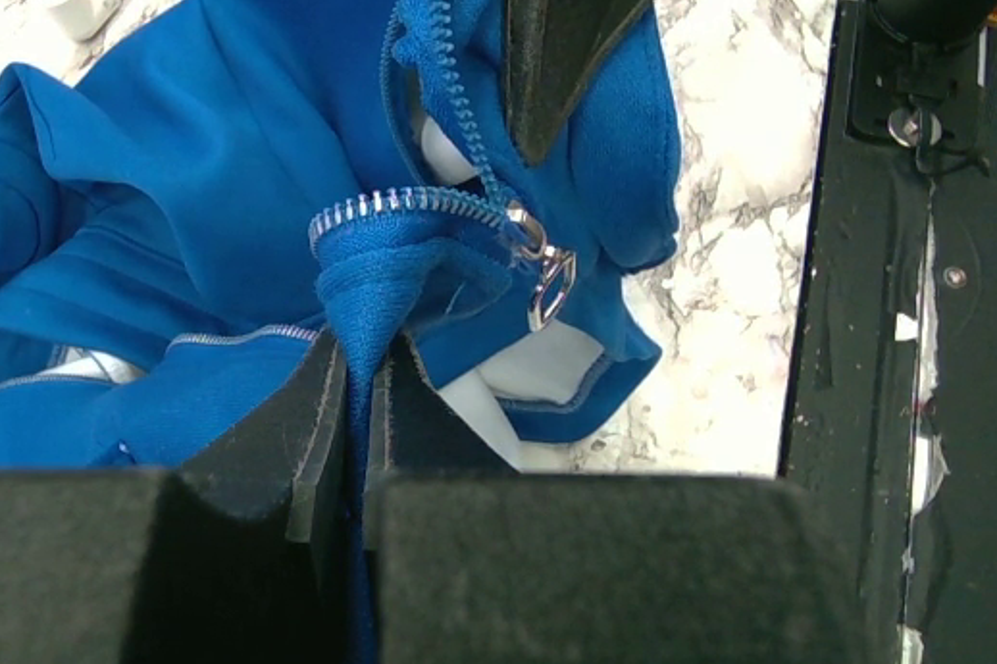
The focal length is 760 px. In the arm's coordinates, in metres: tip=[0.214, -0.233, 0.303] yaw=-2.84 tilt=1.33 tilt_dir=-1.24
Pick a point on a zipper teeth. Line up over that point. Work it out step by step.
Zipper teeth: pixel (449, 201)
Spot straight below the gripper: (368, 343)
Offset right in the image: about 0.018 m
Offset up in the image: about 0.015 m
Image right, in the arm's axes = (cos(yaw), sin(yaw)) = (cos(-2.84), sin(-2.84)) = (-0.955, -0.297)
Image up, in the arm's axes = (-sin(yaw), cos(yaw)) = (0.297, -0.955)
Move = offset right * image right + offset up * image up = 0.018 * (-0.955, -0.297) + 0.015 * (0.297, -0.955) = (-0.013, -0.020) m
New position = tip + move = (0.214, -0.233) + (-0.013, -0.020) = (0.201, -0.253) m
Length of the move = sqrt((-0.013)^2 + (-0.020)^2) = 0.024 m
Lined up before the move (within 0.02 m)? 0.024 >= 0.02, so no
